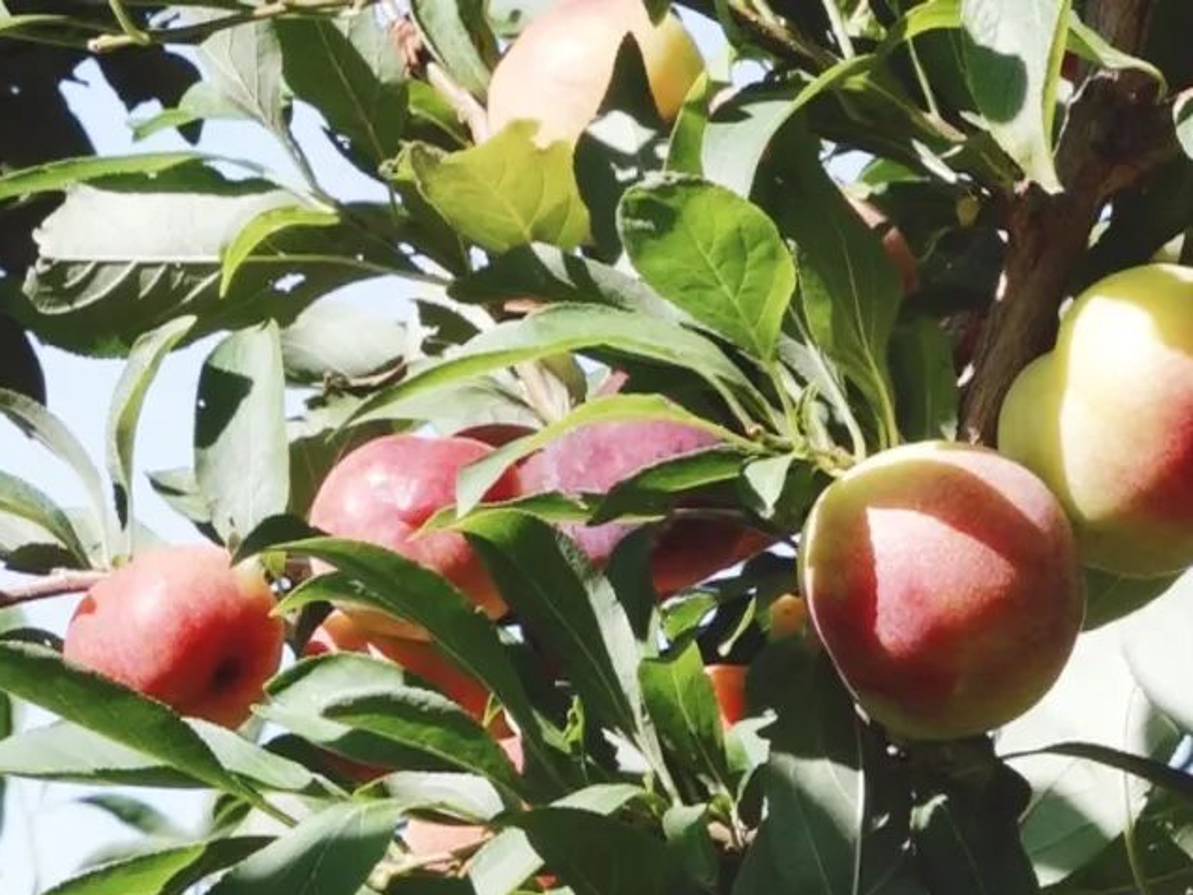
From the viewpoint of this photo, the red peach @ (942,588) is 74.4 centimetres away.
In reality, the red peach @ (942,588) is 5.8 centimetres wide.
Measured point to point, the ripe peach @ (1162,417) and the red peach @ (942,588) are 5.6 centimetres apart.
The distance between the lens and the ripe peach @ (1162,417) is 75.4 centimetres.
